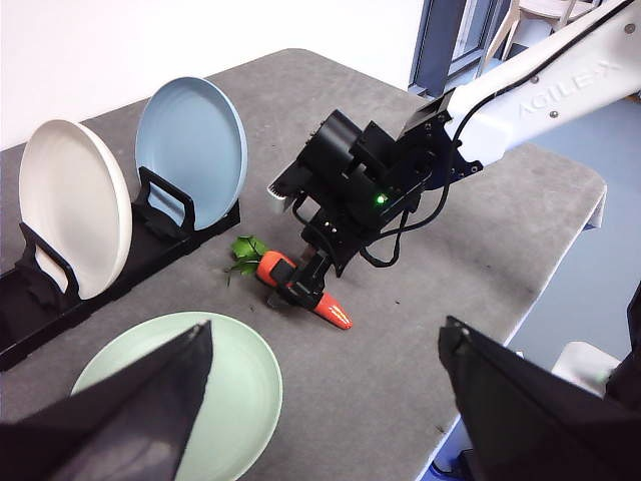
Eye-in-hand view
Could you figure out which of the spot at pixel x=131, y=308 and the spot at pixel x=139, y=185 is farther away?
the spot at pixel x=139, y=185
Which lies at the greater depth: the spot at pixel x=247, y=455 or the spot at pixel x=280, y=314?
the spot at pixel x=280, y=314
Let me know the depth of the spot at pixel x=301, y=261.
about 519 mm
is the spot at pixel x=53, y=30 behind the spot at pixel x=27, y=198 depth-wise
yep
